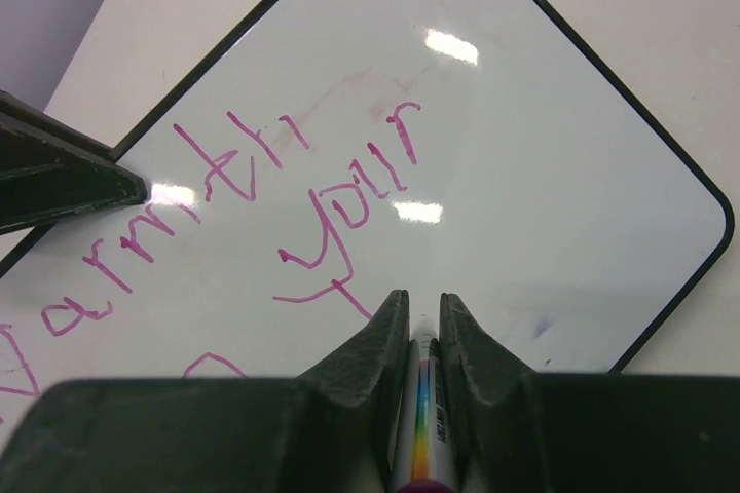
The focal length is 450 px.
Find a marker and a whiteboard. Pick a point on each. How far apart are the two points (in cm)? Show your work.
Marker: at (428, 416), depth ≈ 8.6 cm
Whiteboard: at (398, 144), depth ≈ 25.1 cm
Difference across the image ≈ 9.2 cm
Depth difference = 25.1 - 8.6 = 16.5 cm
Total distance = √(difference across the image² + depth difference²) = √(9.2² + 16.5²) = 18.9 cm
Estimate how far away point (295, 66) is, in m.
0.243
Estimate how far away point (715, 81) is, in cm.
35.5
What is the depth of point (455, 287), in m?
0.258
